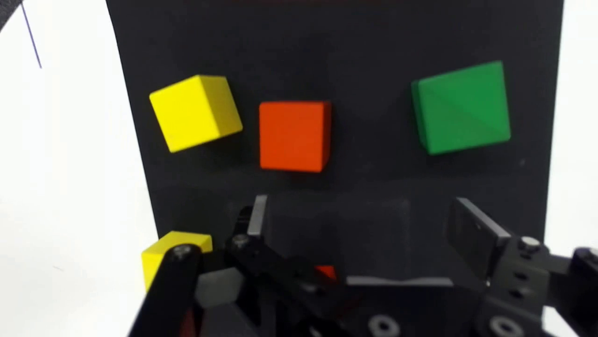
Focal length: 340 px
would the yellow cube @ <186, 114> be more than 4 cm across yep
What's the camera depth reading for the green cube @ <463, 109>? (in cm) around 22.2 cm
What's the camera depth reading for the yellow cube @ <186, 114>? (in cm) around 27.1 cm
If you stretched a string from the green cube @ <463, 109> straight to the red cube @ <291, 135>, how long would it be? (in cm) around 11.8 cm
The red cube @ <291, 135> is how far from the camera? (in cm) around 25.5 cm
